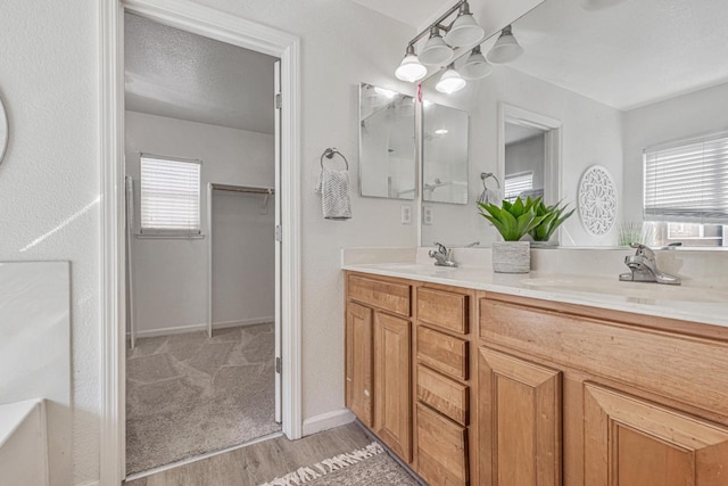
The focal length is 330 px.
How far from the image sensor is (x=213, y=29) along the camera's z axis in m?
1.58

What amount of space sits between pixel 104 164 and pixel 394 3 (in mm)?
1773

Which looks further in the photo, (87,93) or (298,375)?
(298,375)

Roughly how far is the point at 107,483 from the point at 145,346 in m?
2.20

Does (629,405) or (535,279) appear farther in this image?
(535,279)

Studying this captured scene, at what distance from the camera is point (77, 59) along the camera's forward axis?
4.40 feet

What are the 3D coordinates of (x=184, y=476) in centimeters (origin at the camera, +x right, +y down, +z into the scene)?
(-80, 104, 147)

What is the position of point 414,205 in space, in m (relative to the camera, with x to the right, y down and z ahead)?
(0.33, -0.25, 2.18)

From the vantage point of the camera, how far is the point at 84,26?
1348 millimetres

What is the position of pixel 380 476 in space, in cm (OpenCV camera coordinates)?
(7, 102, 145)

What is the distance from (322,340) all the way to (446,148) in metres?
1.37

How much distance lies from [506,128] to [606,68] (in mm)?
465

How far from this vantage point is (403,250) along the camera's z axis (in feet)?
6.95

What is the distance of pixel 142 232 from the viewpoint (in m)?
3.56

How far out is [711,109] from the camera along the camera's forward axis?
3.34 feet

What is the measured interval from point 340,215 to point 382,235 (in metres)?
0.37

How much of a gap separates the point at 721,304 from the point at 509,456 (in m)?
0.65

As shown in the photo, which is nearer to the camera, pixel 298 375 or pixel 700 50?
pixel 700 50

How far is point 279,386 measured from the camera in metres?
1.83

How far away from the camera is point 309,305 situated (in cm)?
182

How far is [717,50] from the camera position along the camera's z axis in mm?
992

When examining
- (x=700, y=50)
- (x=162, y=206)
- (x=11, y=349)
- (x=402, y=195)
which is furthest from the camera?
(x=162, y=206)

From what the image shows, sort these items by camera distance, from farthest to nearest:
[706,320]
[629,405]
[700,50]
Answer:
[700,50], [629,405], [706,320]
